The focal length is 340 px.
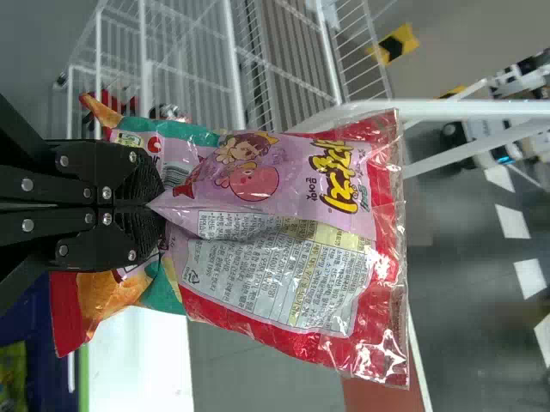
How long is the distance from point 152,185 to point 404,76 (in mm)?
2097

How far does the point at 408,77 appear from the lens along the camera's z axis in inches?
77.54

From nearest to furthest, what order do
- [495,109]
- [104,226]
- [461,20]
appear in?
[104,226]
[495,109]
[461,20]

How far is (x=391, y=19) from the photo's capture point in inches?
65.90

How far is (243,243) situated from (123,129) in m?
0.108

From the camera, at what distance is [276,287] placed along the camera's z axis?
0.163 metres

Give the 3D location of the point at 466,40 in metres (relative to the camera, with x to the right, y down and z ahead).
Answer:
(0.949, -0.831, 1.700)

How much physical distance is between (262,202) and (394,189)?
88 millimetres

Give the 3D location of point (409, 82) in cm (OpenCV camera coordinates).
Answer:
(78.6, -73.3, 202.8)

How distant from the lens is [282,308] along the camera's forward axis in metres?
0.165

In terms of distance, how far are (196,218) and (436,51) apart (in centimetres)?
199.5

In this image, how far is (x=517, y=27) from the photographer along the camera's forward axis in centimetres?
164.1

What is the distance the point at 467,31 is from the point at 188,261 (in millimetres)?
1953

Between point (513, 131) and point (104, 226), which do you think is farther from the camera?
point (513, 131)

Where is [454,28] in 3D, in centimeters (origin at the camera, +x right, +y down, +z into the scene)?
(83.7, -84.0, 160.1)

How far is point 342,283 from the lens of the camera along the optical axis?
6.61 inches

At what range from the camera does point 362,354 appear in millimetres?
171

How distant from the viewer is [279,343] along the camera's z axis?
0.173m

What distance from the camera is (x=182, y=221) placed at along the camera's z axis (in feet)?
0.526

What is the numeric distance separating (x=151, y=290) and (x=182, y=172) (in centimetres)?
7.0

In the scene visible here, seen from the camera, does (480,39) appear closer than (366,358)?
No

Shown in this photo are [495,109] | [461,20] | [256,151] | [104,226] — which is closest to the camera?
[104,226]

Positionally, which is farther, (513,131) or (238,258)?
(513,131)
